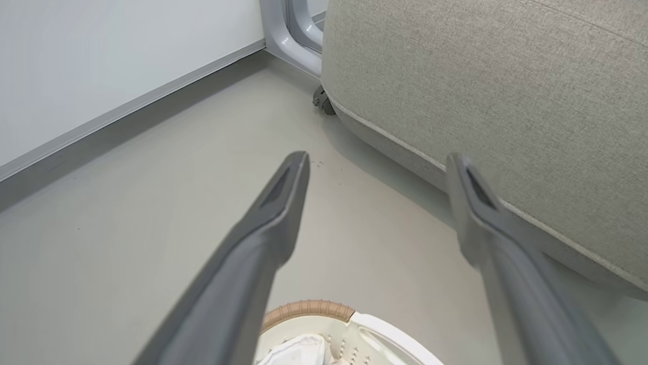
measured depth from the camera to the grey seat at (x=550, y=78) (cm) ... 27.5
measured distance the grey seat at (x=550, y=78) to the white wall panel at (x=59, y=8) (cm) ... 54.0
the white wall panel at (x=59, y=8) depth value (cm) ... 40.6
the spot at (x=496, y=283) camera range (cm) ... 7.1
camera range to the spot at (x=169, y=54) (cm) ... 54.0
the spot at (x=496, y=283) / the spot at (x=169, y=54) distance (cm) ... 58.8
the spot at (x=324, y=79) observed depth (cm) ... 49.3
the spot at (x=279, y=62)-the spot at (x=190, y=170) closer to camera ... spot at (x=190, y=170)
